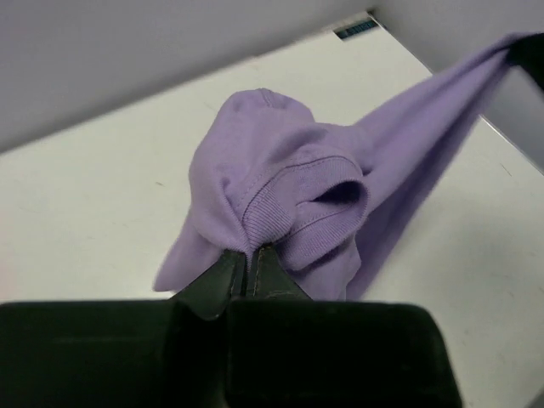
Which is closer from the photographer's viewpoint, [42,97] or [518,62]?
[518,62]

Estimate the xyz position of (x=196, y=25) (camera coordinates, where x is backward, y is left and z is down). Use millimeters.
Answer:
(-543, 113, -297)

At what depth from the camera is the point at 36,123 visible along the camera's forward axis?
0.519 m

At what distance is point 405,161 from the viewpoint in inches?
9.26

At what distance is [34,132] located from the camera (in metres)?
0.530

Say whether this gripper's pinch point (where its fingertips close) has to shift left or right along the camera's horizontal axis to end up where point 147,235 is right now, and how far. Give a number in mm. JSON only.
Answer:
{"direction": "left", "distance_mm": 165}

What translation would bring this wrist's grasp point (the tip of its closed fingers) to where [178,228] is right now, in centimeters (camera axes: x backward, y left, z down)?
(-34.1, 12.2, 1.4)

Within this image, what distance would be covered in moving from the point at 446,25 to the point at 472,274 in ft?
1.658

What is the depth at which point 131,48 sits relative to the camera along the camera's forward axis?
1.673 ft

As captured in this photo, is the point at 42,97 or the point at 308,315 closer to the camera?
the point at 308,315

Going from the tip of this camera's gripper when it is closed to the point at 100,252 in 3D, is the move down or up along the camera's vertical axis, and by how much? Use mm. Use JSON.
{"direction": "down", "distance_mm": 47}

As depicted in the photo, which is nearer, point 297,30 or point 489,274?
point 489,274

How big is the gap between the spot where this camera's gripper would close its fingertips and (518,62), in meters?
0.295

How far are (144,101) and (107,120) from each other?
0.071 meters

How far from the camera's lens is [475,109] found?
0.284m

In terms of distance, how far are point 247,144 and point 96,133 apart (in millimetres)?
490

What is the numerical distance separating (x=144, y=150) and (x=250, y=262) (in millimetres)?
484

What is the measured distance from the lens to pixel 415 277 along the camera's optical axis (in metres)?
0.488

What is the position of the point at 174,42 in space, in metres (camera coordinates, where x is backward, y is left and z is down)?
(-0.543, 0.149, -0.271)

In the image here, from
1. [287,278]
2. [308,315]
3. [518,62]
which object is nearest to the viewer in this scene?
[308,315]

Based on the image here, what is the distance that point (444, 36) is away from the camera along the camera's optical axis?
0.684m

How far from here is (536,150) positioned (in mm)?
621

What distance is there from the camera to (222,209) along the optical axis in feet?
0.419

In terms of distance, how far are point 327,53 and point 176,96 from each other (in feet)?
1.060

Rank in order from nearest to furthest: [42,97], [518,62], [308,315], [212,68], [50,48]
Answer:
[308,315] → [518,62] → [50,48] → [42,97] → [212,68]

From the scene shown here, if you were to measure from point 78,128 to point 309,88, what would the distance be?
41.6 centimetres

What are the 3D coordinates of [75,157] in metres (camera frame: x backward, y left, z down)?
(-0.525, 0.302, -0.079)
